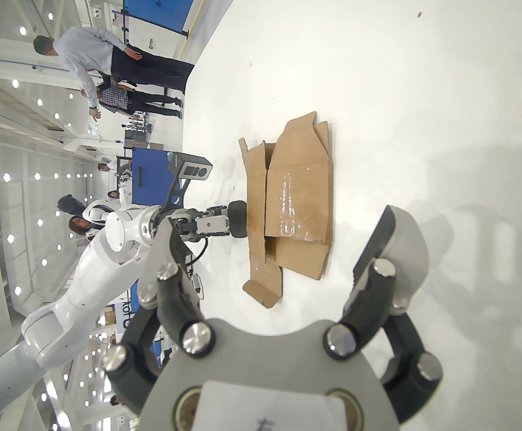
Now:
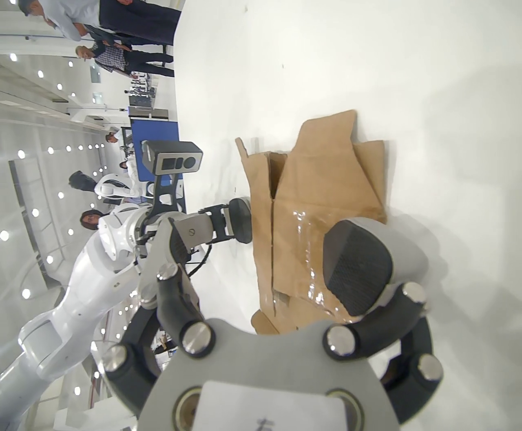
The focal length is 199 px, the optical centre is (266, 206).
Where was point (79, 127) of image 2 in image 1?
[70, 156]
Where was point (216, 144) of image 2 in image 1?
[221, 159]
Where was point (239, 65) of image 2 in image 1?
[243, 103]
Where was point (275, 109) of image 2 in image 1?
[268, 128]
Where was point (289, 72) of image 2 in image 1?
[277, 107]
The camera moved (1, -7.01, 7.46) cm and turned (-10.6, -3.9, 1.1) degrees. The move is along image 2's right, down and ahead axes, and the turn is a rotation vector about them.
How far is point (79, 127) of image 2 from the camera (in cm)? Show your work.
In image 1: (70, 156)
Lens distortion: too large to triangulate
Depth by eye ≈ 473.5 cm
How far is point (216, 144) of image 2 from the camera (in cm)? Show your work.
In image 1: (221, 159)
Lens distortion: small
Corrected for the turn = (221, 159) rotated by (10.6, 3.9, -1.1) degrees = (231, 120)
Parallax in y = 120 − 144 = -24 px
Pixels from centre = 120 − 206 = -86 px
Depth = (focal length × move down − pixels from centre × move ahead) ÷ parallax = (199 × (-7.01) − (-86) × 7.46) ÷ (-24) = (-1394.99 − (-641.56)) ÷ (-24) = -753.43 ÷ (-24) = 31.4 cm
